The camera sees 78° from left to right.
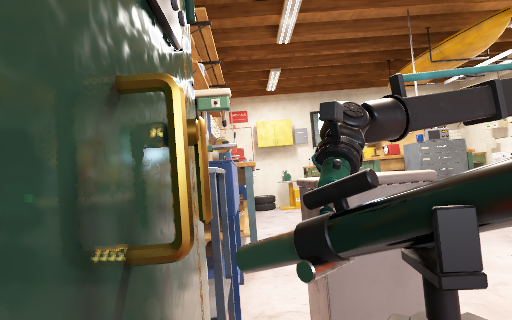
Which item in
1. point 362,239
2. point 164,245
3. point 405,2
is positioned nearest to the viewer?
point 164,245

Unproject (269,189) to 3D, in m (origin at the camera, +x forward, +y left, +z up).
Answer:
(7.443, -0.317, -0.693)

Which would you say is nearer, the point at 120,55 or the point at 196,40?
the point at 120,55

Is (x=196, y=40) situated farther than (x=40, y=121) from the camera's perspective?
Yes

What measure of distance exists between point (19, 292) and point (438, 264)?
0.271 meters

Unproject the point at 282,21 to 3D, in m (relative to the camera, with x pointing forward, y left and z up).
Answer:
(3.757, -0.314, 1.642)

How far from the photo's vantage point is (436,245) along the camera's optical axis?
25.1cm

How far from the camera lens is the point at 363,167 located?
14.399 ft

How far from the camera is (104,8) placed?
244 mm

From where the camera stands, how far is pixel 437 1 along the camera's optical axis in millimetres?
3732

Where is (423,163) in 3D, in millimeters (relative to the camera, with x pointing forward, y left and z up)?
(3655, -1932, -40)

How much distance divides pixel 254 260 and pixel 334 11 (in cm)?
389.0

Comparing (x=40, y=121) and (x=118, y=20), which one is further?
(x=118, y=20)

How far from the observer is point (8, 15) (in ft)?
0.461

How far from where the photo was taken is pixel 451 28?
16.041ft

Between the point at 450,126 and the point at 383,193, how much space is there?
791.6 centimetres

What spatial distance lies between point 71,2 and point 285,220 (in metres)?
5.234

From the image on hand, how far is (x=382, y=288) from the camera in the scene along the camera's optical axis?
3.278 ft

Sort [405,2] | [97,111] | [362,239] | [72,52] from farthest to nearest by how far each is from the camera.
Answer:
[405,2] > [362,239] > [97,111] > [72,52]

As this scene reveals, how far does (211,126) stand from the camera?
3764 mm

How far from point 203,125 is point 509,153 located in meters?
7.005

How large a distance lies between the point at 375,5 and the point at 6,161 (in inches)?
168.67

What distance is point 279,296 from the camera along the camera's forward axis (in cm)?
201.9
